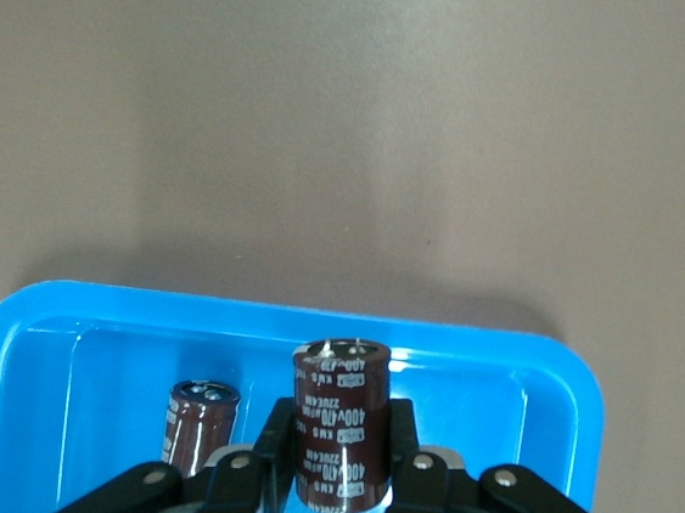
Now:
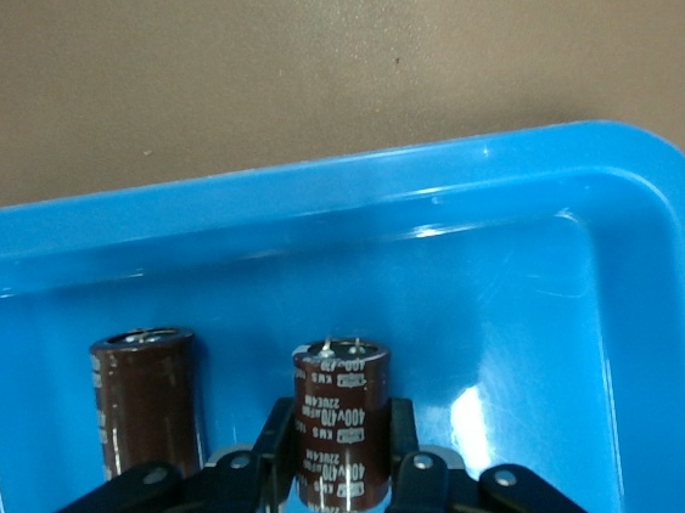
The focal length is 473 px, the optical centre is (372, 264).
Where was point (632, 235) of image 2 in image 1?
[550, 410]
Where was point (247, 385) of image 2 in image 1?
hidden
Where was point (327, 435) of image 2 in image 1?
moved
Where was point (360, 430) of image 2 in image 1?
moved
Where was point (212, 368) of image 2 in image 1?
[240, 419]
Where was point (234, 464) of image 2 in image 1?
on the gripper
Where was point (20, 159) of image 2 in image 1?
[147, 235]
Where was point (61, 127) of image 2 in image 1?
[183, 221]
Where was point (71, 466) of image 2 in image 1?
[116, 461]
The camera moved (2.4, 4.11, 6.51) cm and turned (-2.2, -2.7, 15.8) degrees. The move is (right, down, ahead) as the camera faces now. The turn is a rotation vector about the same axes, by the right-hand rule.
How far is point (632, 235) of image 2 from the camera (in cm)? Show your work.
Same point in image 1: (550, 410)
Lens distortion: small
Without the rotation = (550, 410) rotated by (2.2, 2.7, -15.8) degrees = (605, 336)
Parallax in y = 336 - 235 = 101 px
Pixels from centre = 336 - 264 = 72 px
Depth = (focal length * move down - pixels from centre * move ahead) / parallax = (473 * 4.11 - 72 * 6.51) / 101 = (1944.03 - 468.72) / 101 = 1475.31 / 101 = 14.6 cm
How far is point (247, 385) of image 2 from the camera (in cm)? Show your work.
Same point in image 1: hidden, so can't triangulate
Depth by eye ≈ 16.2 cm
